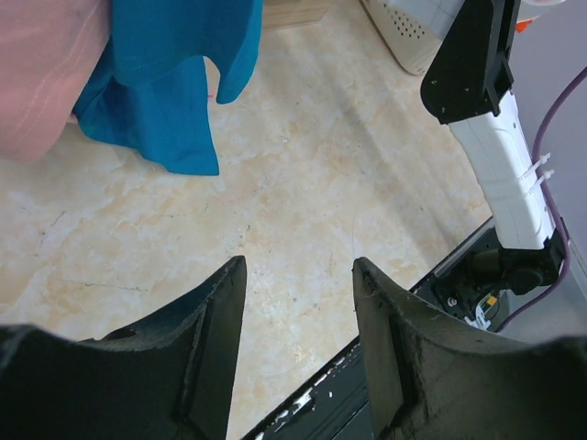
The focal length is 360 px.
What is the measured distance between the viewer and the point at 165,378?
66 mm

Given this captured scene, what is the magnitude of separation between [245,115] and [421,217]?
0.308m

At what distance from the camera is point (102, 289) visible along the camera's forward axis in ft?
1.111

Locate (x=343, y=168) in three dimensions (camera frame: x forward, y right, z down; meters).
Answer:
(0.506, 0.064, -0.074)

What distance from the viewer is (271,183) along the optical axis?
1.468ft

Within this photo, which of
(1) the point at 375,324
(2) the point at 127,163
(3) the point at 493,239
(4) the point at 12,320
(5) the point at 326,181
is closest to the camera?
(1) the point at 375,324

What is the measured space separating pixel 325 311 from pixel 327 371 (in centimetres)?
7.1

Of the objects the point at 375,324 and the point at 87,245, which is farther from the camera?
the point at 87,245

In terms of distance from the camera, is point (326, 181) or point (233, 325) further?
point (326, 181)

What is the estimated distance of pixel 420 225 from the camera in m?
0.554

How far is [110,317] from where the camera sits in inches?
13.27

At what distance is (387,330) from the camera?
89mm

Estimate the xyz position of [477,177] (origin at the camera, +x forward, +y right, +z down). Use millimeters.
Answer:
(421, 212, -51)

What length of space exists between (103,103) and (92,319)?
0.678 ft

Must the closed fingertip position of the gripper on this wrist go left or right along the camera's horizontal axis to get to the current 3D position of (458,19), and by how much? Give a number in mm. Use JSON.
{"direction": "right", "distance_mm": 142}

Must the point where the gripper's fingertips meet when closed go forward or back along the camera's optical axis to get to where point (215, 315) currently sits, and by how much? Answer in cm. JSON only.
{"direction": "back", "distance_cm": 4.9}

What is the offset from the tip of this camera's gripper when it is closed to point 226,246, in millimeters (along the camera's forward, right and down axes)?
(255, -82, 10)

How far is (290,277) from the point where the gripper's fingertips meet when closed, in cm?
28.8

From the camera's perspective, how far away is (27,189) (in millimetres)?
328

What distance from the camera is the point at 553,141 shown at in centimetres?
69.3

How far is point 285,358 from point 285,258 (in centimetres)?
11.5

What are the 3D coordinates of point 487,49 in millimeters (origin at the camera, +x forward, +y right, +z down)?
(317, 169, -153)

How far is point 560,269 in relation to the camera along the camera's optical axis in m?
0.448

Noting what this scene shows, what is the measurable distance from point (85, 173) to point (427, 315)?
367mm

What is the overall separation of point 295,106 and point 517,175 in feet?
0.935

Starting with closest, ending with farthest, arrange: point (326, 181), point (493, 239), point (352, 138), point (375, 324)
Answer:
point (375, 324) → point (326, 181) → point (352, 138) → point (493, 239)

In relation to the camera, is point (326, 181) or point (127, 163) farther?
point (326, 181)
